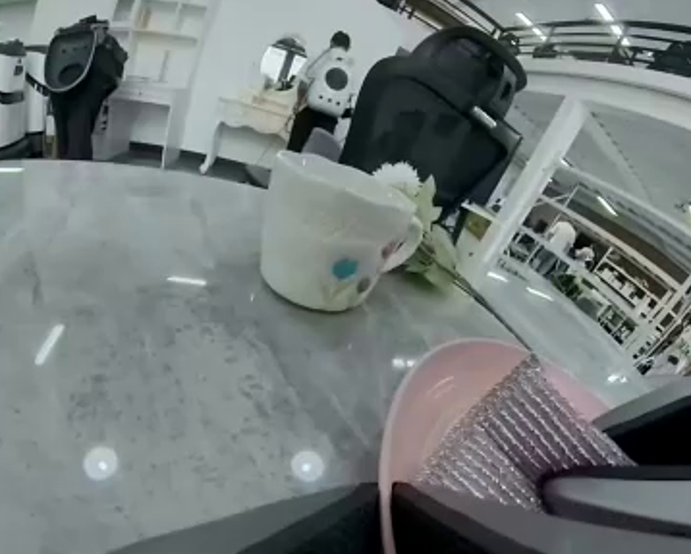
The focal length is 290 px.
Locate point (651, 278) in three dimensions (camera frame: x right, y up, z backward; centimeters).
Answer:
(304.4, 15.9, -205.6)

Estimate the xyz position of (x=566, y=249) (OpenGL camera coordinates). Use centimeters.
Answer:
(244.6, 41.0, -278.0)

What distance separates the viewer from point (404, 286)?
296mm

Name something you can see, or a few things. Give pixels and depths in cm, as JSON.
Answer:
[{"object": "scrubber", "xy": [516, 437], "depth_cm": 10.2}]

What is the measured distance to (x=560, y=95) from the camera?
8.696 feet

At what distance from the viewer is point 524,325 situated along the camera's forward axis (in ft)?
1.106

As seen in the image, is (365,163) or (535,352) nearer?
(535,352)

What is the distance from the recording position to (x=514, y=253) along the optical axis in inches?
131.38

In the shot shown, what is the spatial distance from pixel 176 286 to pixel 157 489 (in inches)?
5.14

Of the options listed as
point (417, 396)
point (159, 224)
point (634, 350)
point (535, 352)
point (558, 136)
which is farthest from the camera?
point (558, 136)

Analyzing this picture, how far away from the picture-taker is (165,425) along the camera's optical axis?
104 mm

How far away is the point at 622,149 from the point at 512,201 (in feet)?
6.269

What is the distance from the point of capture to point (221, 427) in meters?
0.111

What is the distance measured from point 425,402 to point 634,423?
106 mm

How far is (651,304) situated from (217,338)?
355.7 cm

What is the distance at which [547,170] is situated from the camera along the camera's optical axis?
2773 mm

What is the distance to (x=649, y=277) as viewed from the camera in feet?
6.834

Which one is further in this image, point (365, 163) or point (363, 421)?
point (365, 163)
